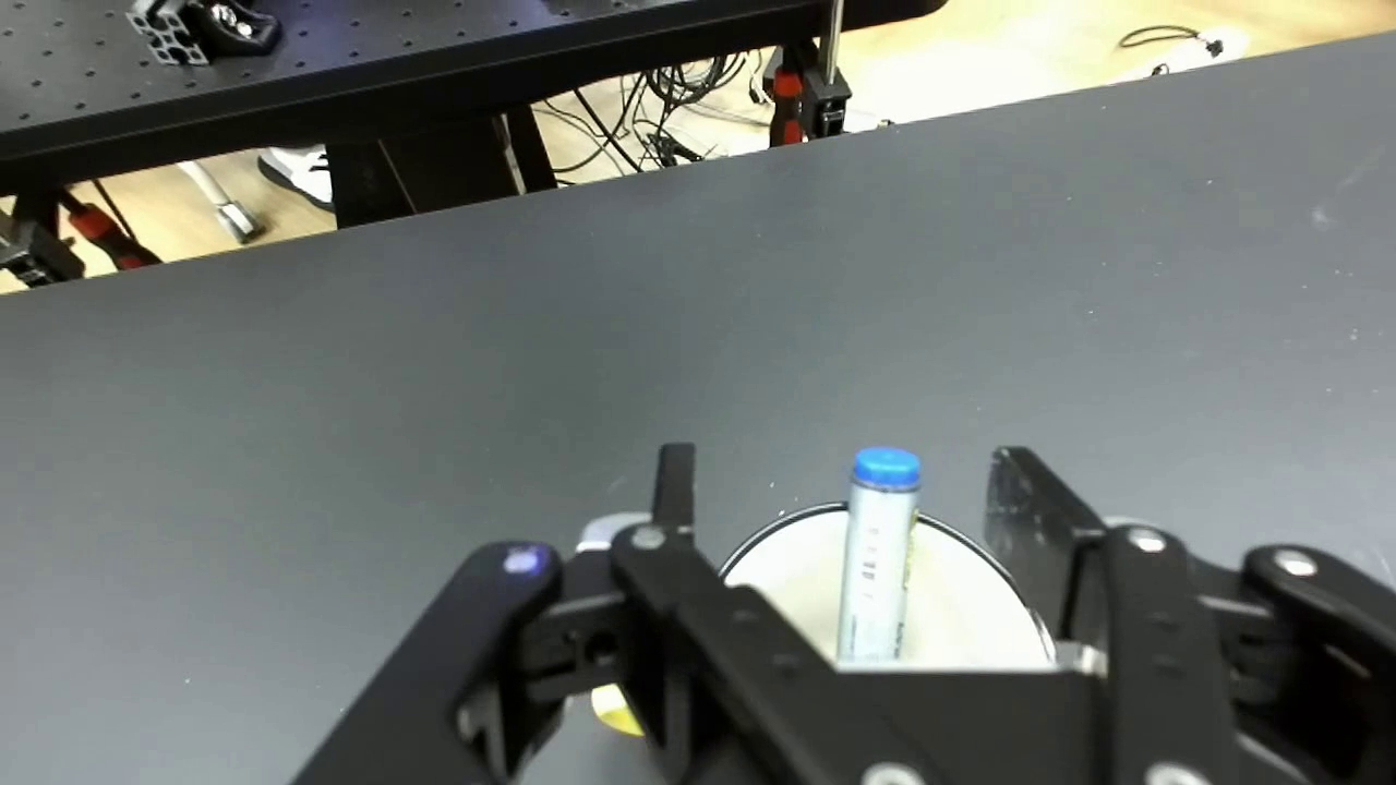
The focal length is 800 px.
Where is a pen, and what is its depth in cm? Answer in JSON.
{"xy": [878, 568], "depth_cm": 18.3}
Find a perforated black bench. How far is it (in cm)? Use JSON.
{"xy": [360, 65], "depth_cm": 44.4}
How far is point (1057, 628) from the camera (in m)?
0.13
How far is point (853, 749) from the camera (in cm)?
7.3
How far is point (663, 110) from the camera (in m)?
1.52
